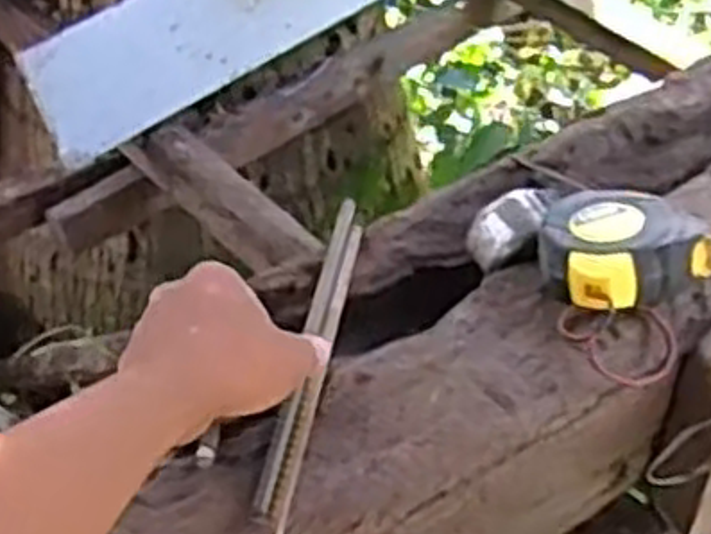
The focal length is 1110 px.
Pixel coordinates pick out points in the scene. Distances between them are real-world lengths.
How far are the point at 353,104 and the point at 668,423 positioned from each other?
1.904ft

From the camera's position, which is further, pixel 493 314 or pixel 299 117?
pixel 299 117

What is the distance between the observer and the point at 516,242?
2.295ft

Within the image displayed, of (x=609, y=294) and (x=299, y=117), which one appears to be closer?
(x=609, y=294)

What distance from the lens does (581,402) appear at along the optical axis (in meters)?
0.646

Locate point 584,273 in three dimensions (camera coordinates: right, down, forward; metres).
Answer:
(0.128, 0.003, 0.643)

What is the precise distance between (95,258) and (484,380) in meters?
0.702

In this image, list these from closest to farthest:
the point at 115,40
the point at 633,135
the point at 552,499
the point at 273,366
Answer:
the point at 273,366 < the point at 552,499 < the point at 633,135 < the point at 115,40

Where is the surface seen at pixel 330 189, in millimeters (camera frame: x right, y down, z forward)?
(-28, -87, 1234)

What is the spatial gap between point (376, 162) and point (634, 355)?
660 millimetres

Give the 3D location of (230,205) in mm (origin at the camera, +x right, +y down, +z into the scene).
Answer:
(-110, -54, 966)

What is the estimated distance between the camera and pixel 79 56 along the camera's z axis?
957 millimetres

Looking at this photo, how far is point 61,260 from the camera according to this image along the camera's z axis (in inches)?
50.34

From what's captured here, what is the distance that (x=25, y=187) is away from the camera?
104.3 centimetres

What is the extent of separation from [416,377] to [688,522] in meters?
0.231

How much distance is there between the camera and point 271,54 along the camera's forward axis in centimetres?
110.0

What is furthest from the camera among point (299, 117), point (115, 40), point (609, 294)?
point (299, 117)

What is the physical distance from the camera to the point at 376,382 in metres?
0.636

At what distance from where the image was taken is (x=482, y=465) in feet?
2.053

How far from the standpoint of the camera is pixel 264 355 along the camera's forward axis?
537 mm

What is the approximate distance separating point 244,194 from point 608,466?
39.4cm

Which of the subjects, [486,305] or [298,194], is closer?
[486,305]

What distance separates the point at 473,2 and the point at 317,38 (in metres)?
0.192
